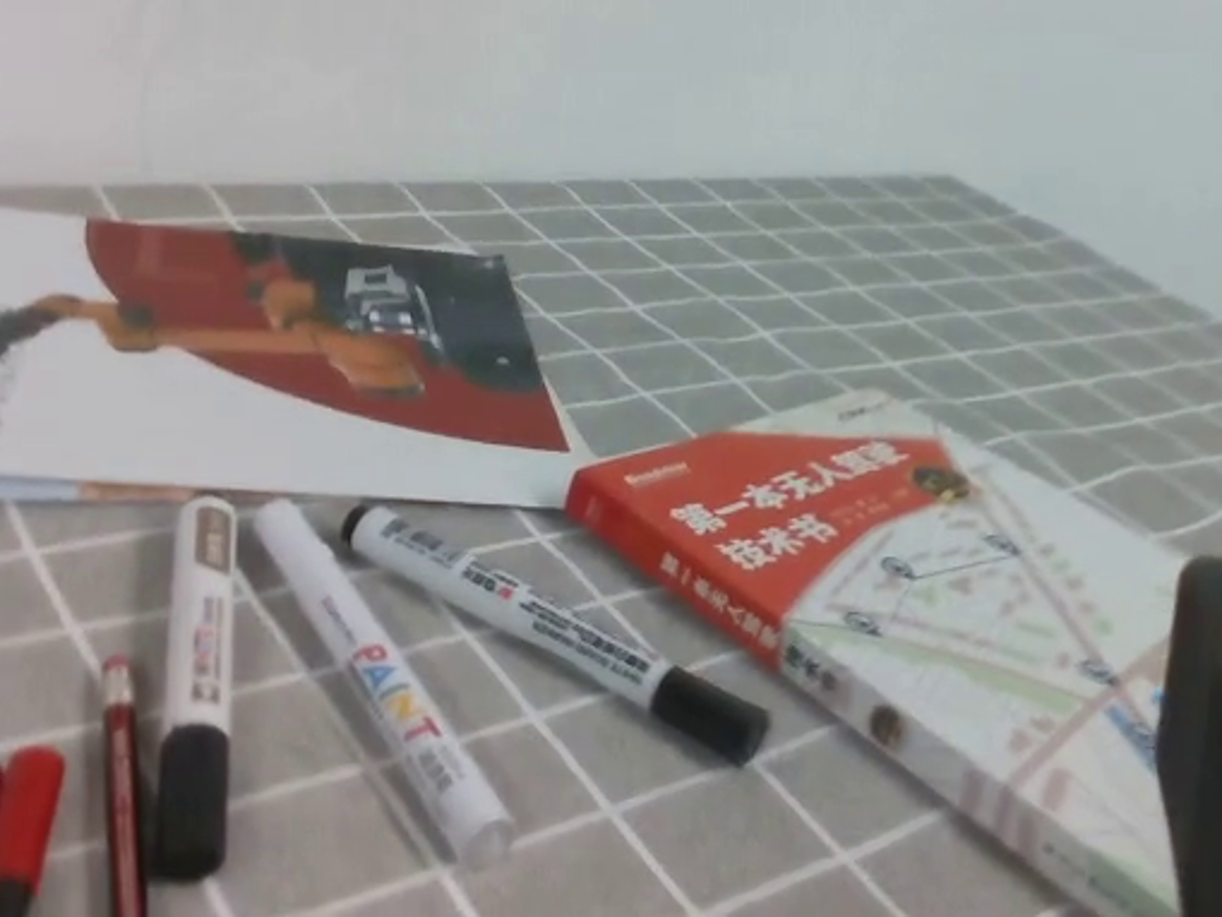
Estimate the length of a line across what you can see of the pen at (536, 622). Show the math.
Real size ~ 14.5 cm
Edge pixels: (347, 521), (760, 742)
Size in pixels = sqrt((760 - 347)**2 + (742 - 521)**2) = 468 px
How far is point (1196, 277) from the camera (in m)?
1.295
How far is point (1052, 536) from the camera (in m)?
0.540
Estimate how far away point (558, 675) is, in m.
0.418
